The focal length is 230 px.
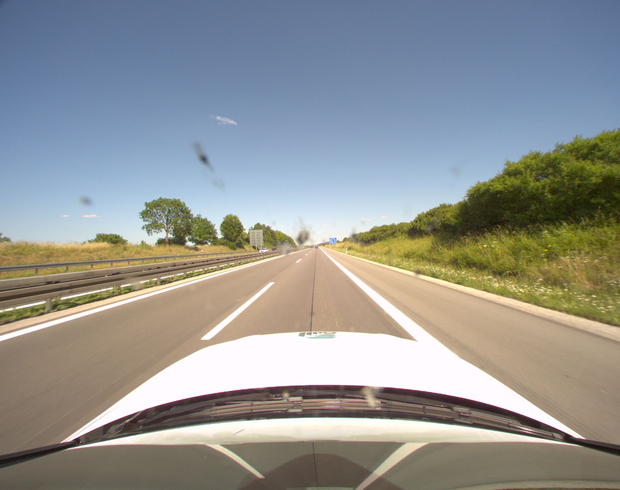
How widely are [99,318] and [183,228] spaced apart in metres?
40.8

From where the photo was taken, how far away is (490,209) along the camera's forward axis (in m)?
13.4

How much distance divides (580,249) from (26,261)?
34.4 m

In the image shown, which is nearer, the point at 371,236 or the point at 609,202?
the point at 609,202

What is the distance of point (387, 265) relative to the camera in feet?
61.0

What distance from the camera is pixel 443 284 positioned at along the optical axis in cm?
882

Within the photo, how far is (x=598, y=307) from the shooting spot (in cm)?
504

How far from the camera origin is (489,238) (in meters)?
12.4

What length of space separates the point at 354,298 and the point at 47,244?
102 feet

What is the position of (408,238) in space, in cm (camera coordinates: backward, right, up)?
(-2767, 1124, 57)

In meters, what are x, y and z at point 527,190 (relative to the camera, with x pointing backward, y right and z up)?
(-11.48, 10.54, 2.59)

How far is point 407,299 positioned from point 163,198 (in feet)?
154

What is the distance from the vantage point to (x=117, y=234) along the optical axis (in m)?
32.9

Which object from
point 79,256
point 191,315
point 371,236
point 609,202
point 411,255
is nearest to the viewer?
point 191,315

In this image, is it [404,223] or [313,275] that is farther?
[404,223]

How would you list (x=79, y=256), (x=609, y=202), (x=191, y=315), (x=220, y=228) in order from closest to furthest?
(x=191, y=315) < (x=609, y=202) < (x=79, y=256) < (x=220, y=228)

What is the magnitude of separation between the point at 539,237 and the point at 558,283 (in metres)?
3.87

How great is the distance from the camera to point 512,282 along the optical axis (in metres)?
8.61

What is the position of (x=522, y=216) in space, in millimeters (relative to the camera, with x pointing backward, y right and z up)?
(-11539, 10364, 1340)

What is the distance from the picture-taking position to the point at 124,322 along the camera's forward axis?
4.79 meters

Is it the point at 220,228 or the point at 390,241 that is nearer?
the point at 390,241

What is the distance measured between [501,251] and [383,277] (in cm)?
551

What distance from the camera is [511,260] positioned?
9.57m
